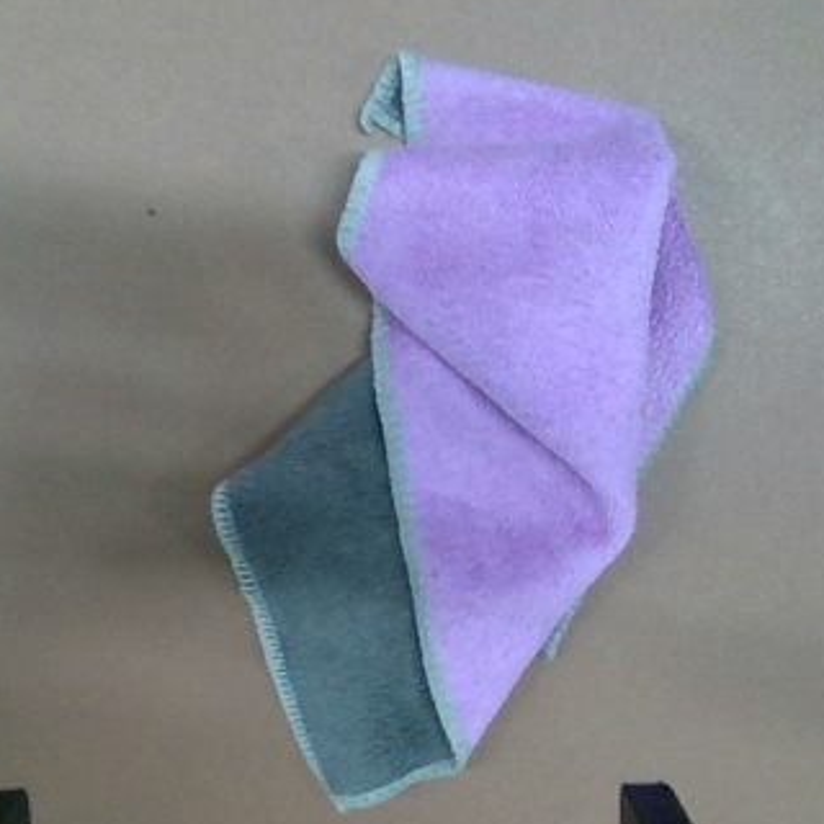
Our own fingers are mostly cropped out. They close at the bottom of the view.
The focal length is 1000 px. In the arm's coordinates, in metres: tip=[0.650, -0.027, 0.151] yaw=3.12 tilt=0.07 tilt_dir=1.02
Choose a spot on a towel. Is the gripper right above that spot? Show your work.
Towel: at (421, 539)
Spot straight below the gripper: (373, 539)
Offset right in the image ≈ 0.015 m
Offset up in the image ≈ 0.001 m
Image right, in the arm's axes = (cos(yaw), sin(yaw)) = (cos(3.12), sin(3.12)) = (-1.000, 0.022)
Image up, in the arm's axes = (-sin(yaw), cos(yaw)) = (-0.022, -1.000)
Move = offset right · image right + offset up · image up = 0.015 · (-1.000, 0.022) + 0.001 · (-0.022, -1.000) = (-0.015, -0.001) m
New position = tip + move = (0.650, -0.027) + (-0.015, -0.001) = (0.635, -0.028) m
Length of the move = √((-0.015)² + (-0.001)²) = 0.015 m
Lined up (within 0.02 m)? 0.015 < 0.02, so yes
